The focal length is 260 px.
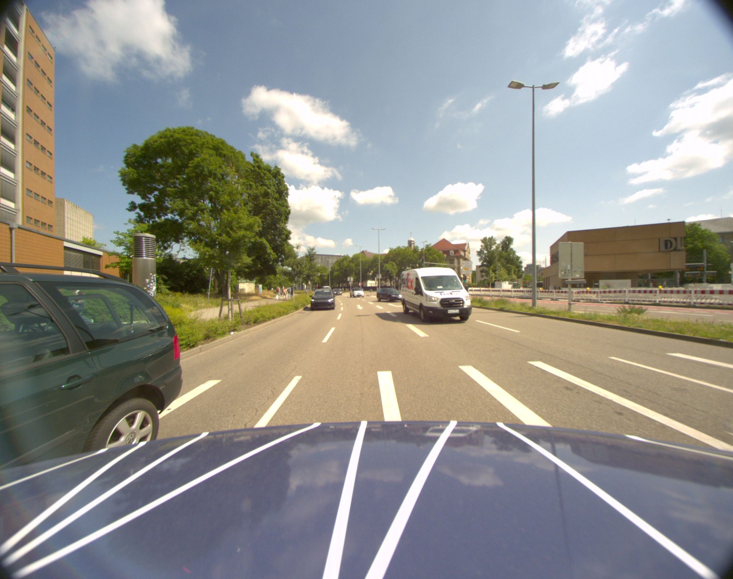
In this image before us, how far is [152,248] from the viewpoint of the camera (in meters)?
13.9

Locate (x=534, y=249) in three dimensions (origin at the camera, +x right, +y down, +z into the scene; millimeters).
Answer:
(8936, -2098, 14138)

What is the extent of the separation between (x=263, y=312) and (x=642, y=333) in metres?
14.2

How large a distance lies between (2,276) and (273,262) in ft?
70.2

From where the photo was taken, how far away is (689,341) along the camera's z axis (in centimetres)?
653

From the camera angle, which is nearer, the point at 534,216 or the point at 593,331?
the point at 593,331

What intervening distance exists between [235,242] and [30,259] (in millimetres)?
16071

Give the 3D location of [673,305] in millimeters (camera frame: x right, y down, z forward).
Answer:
(20942, 1070, 18230)

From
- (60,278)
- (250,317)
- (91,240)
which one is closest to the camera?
(250,317)

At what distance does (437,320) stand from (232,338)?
865 centimetres

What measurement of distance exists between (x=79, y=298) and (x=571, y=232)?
3842 cm

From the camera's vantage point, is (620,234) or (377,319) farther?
(620,234)

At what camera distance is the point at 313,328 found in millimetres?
11491

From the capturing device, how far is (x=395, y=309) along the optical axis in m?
19.1

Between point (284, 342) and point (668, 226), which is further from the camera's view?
point (668, 226)

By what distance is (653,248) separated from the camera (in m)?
27.1

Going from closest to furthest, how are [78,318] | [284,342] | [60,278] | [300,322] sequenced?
[78,318]
[284,342]
[300,322]
[60,278]

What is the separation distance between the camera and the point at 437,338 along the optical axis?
27.6ft

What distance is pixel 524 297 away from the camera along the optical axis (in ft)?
106

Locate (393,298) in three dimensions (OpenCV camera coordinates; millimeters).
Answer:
(2763, 889, 27452)

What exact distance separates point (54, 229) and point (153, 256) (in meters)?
44.4

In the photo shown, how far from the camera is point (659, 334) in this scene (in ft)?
23.7

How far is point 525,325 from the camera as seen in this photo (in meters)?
10.2
